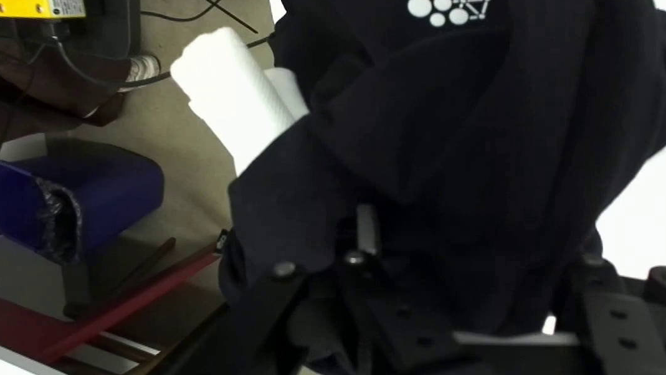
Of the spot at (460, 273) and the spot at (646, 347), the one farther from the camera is the spot at (460, 273).
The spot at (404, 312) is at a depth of 96 millimeters.
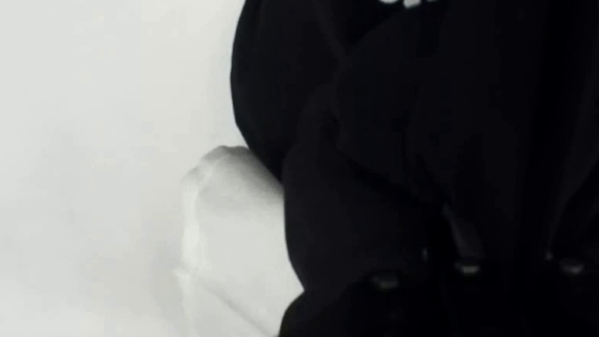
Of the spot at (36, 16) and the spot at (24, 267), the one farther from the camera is the spot at (24, 267).
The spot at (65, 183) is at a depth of 388 millimeters.
